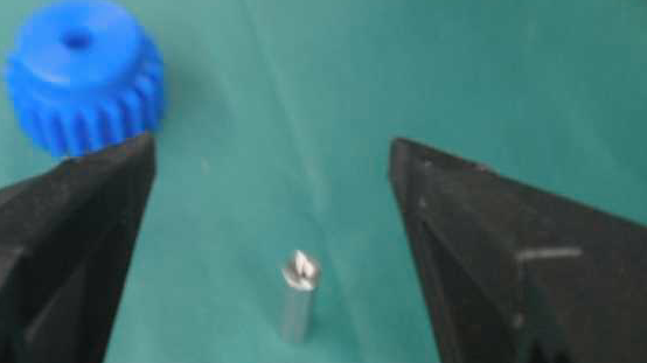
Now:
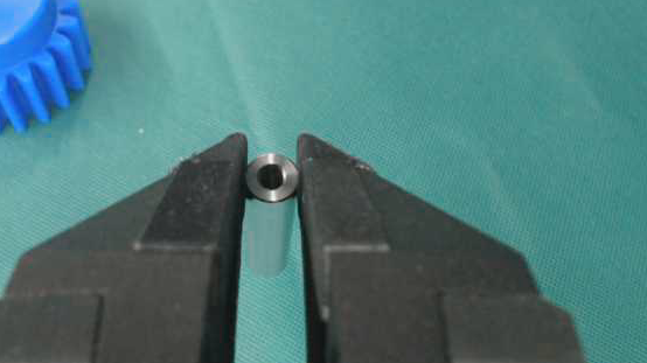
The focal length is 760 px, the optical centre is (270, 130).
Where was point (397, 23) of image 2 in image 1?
[433, 88]
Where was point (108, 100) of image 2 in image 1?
[178, 139]
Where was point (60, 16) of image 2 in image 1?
[146, 63]
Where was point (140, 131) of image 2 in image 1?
[205, 165]
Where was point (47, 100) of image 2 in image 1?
[127, 135]
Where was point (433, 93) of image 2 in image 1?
[465, 148]
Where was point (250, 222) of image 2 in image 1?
moved
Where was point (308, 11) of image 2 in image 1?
[355, 74]
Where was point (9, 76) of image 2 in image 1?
[100, 110]
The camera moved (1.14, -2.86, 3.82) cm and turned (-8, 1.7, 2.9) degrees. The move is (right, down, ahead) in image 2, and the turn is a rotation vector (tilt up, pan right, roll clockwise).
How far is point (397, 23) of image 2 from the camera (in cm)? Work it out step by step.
Same point in image 1: (433, 88)
Lens distortion: small
Corrected for the turn = (433, 88) rotated by (8, -1.7, -2.9) degrees = (407, -27)
Disparity in y = -27 - 23 = -50 px
Pixels from centre = -27 - 130 = -157 px
Depth = (focal length * move down - pixels from centre * move ahead) / disparity = (760 * (-2.86) - (-157) * 3.82) / (-50) = (-2173.6 - (-599.74)) / (-50) = -1573.86 / (-50) = 31.5 cm
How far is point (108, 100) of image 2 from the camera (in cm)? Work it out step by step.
Same point in image 1: (178, 139)
Lens distortion: small
Corrected for the turn = (178, 139) rotated by (8, -1.7, -2.9) degrees = (152, 38)
Disparity in y = 38 - 100 = -62 px
Pixels from centre = 38 - 130 = -92 px
Depth = (focal length * move down - pixels from centre * move ahead) / disparity = (760 * (-2.86) - (-92) * 3.82) / (-62) = (-2173.6 - (-351.44)) / (-62) = -1822.16 / (-62) = 29.4 cm
